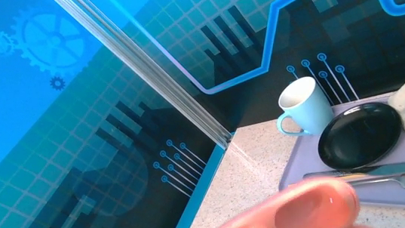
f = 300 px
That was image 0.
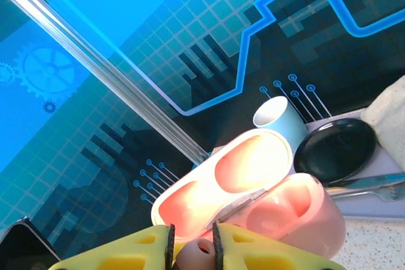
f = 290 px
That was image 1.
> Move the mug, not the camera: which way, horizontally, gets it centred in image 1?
left
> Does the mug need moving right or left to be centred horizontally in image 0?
left
